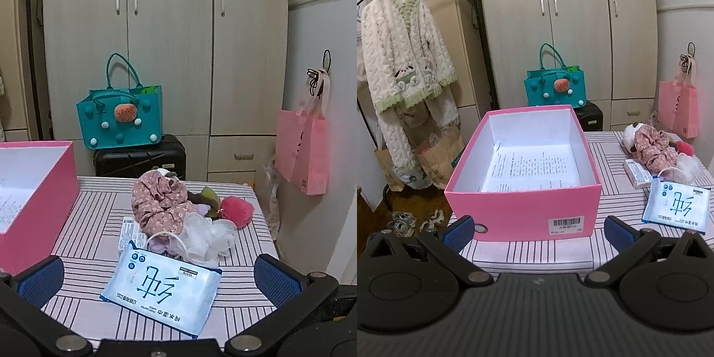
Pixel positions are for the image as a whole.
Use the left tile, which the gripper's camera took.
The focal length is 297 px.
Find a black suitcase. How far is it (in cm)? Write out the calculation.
Pixel: (141, 156)
Edges: (93, 154), (186, 157)
Span in the image = sqrt((186 - 93)^2 + (157 - 154)^2) = 93 px
True span: about 34.5 cm
Distance = focal length * true span / span in the image = 297 * 34.5 / 93 = 110.2 cm
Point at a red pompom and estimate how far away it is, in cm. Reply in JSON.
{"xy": [238, 210], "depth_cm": 46.3}
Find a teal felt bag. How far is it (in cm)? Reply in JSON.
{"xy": [119, 115], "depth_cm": 98.3}
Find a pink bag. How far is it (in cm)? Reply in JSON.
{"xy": [301, 150], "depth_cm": 92.8}
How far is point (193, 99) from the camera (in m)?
1.19
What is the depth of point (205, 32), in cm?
105.3
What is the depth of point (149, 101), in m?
1.00
